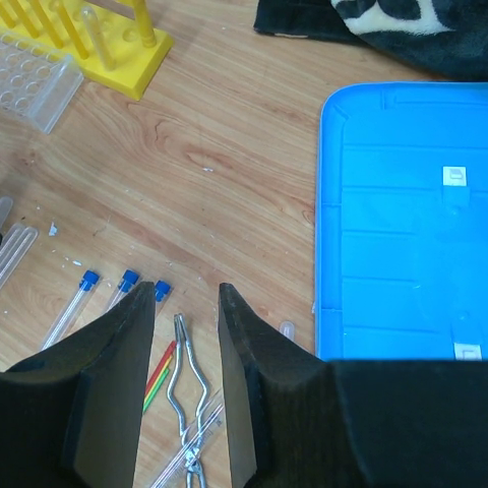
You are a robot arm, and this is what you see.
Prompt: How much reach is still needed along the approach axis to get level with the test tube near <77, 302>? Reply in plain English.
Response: Close to 10.9 cm.

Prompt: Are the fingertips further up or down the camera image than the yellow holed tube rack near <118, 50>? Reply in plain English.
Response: In the camera image, the fingertips appear further down.

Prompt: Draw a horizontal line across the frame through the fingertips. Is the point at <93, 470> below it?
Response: Yes.

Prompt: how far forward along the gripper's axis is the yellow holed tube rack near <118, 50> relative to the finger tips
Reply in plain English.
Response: 33.2 cm more.

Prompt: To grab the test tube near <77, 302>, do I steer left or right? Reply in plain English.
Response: left

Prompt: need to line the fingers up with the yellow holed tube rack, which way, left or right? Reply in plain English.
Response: Left, that's it.

